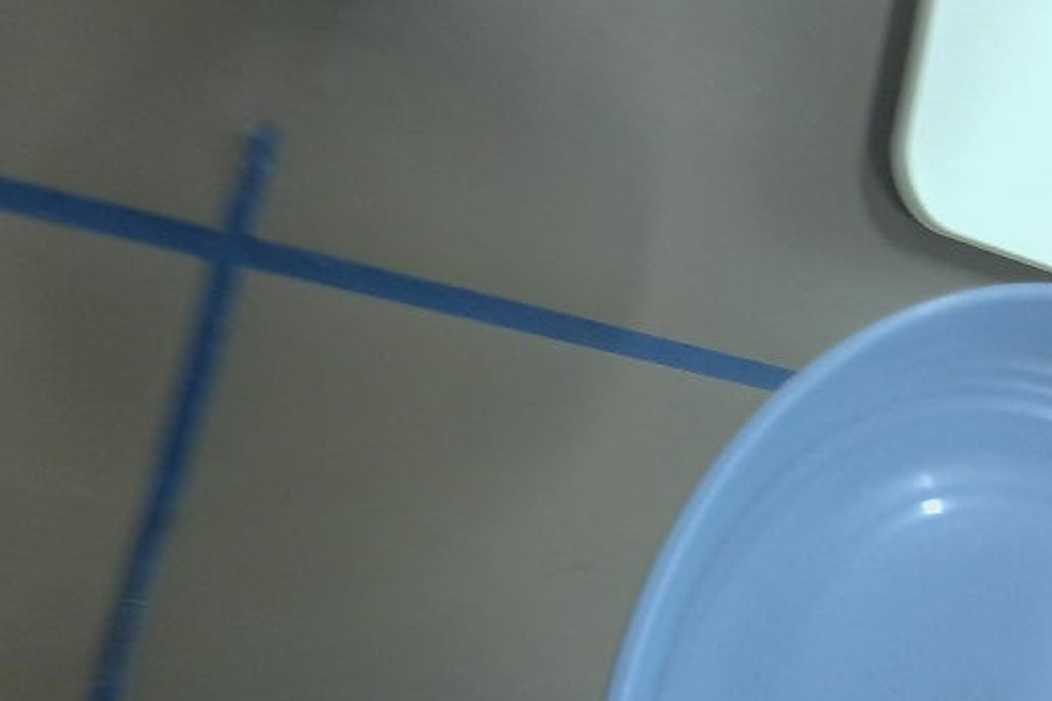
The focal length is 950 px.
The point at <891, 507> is 0.16 meters above the table.
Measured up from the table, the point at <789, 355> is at 0.00 meters.
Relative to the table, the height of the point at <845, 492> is 0.16 meters.
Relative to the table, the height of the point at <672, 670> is 0.16 meters.
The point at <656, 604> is 0.16 meters above the table.
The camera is 0.31 meters above the table.
